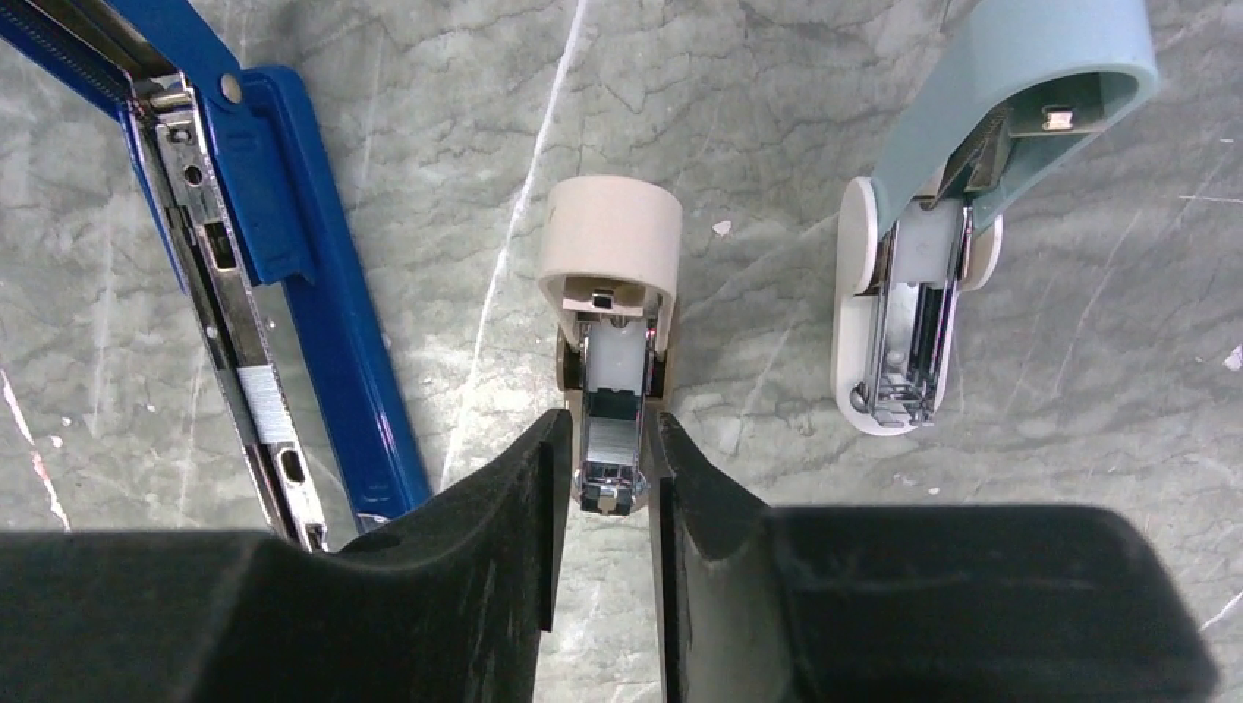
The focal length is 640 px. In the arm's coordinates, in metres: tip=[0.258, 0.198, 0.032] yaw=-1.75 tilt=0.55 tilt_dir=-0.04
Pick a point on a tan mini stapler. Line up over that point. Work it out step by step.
Tan mini stapler: pixel (607, 248)
Spot straight below the gripper: (610, 421)
Gap right in the picture ≈ 0.006 m
Gap up in the picture ≈ 0.050 m
Picture right, in the arm's axes = (cos(yaw), sin(yaw)) = (cos(-1.75), sin(-1.75)) = (-0.178, -0.984)
Picture up, in the arm's axes = (-sin(yaw), cos(yaw)) = (0.984, -0.178)
Move = gap right * picture right + gap up * picture up = 0.006 * (-0.178, -0.984) + 0.050 * (0.984, -0.178) = (0.048, -0.015) m
New position = tip + move = (0.258, 0.198) + (0.048, -0.015) = (0.306, 0.183) m
Length of the move = sqrt(0.048^2 + (-0.015)^2) = 0.050 m
Lined up before the move (within 0.02 m)? 0.050 >= 0.02, so no
